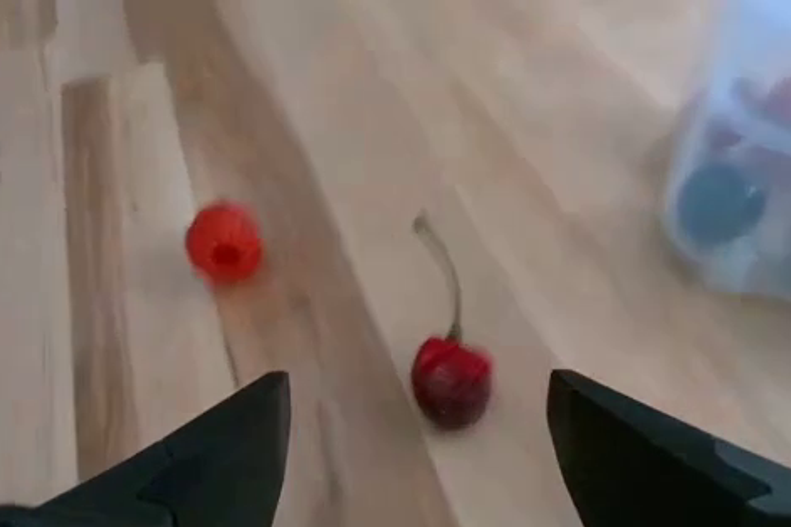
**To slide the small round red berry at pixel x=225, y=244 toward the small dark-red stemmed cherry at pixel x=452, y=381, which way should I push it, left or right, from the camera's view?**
right

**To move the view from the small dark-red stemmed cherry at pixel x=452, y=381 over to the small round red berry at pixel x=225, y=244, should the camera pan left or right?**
left

